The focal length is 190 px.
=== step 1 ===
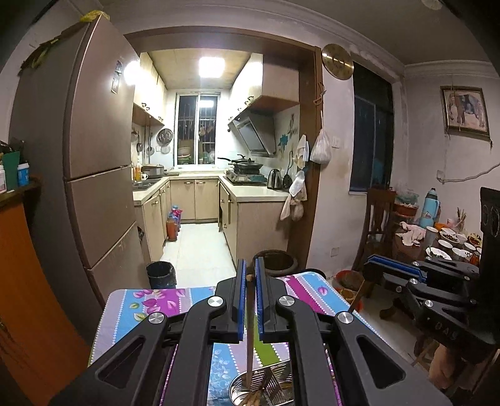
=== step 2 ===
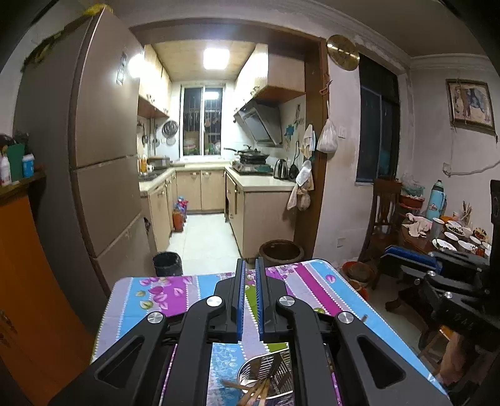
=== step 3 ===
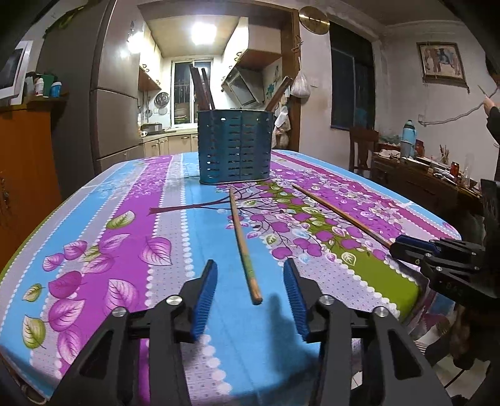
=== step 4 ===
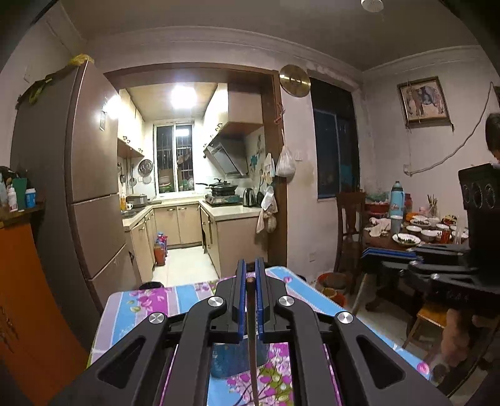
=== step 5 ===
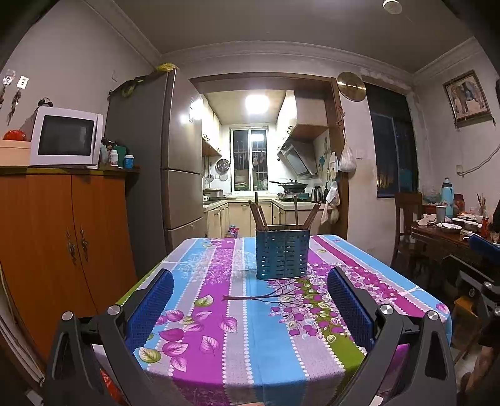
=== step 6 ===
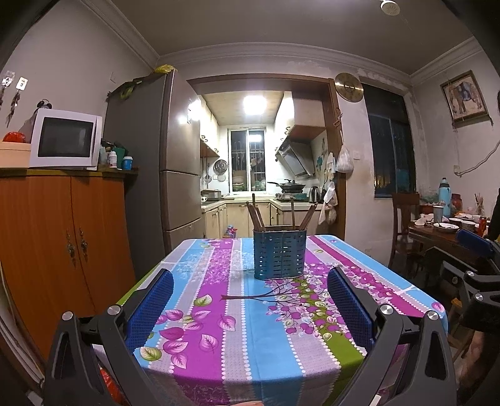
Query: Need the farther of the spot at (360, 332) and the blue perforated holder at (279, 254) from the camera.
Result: Between the blue perforated holder at (279, 254) and the spot at (360, 332), the one that lies farther from the camera is the blue perforated holder at (279, 254).
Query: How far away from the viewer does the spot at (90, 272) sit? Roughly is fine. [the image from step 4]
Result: The z-distance from the camera to the spot at (90, 272) is 0.6 metres.
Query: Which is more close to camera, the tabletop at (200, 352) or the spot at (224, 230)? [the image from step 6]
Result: From the camera's viewpoint, the closer of the tabletop at (200, 352) and the spot at (224, 230) is the tabletop at (200, 352).
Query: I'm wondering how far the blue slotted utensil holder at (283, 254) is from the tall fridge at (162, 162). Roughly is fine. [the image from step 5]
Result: The estimated distance from the blue slotted utensil holder at (283, 254) to the tall fridge at (162, 162) is 0.9 metres.
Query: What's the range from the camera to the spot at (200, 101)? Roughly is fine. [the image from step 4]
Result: In camera coordinates, the spot at (200, 101) has a depth of 2.4 metres.
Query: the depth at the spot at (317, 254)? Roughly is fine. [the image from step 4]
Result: The spot at (317, 254) appears at a camera distance of 1.9 metres.
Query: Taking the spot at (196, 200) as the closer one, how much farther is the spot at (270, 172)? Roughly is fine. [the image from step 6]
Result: With the spot at (196, 200) set to zero depth, the spot at (270, 172) sits at 2.4 metres.
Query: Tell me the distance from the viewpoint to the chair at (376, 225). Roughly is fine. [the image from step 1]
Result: The distance between the camera and the chair at (376, 225) comes out to 1.7 metres.
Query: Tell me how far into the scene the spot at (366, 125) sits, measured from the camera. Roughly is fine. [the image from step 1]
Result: The distance from the camera to the spot at (366, 125) is 1.5 metres.
